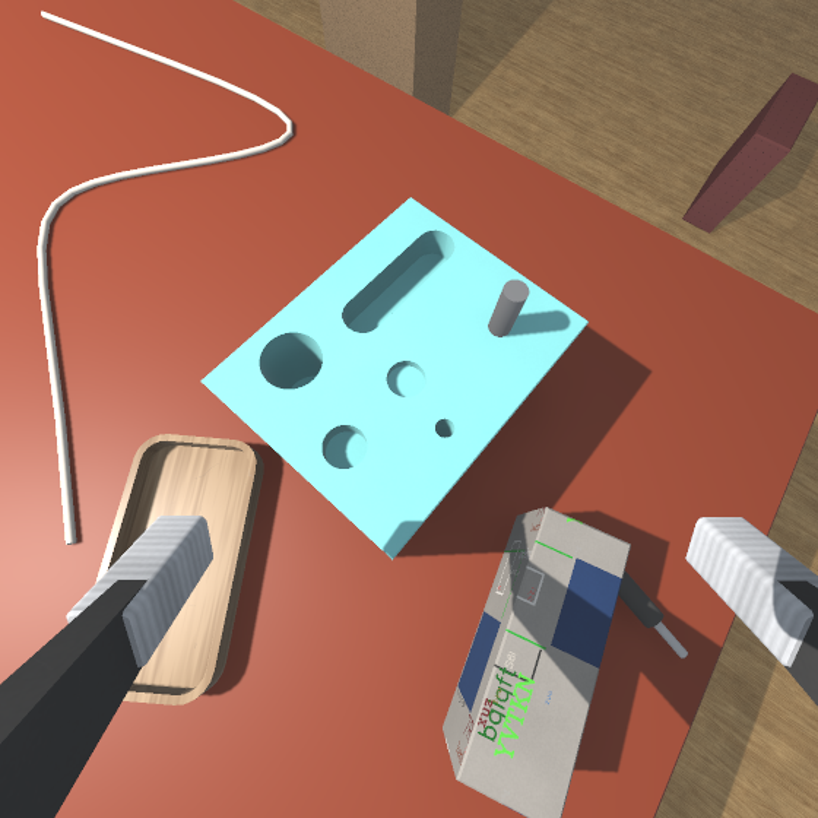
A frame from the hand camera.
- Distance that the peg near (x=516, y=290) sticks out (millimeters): 24
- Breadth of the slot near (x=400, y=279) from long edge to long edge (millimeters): 16
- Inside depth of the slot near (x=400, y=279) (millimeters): 15
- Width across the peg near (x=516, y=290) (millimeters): 9
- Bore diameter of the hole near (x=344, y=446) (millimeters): 16
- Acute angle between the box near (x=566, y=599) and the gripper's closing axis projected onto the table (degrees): 66
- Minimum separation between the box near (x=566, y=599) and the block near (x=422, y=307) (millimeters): 33
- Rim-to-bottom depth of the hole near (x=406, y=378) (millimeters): 4
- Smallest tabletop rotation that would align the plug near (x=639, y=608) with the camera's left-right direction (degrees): 52
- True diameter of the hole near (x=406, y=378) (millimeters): 15
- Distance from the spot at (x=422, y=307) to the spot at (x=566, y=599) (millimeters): 123
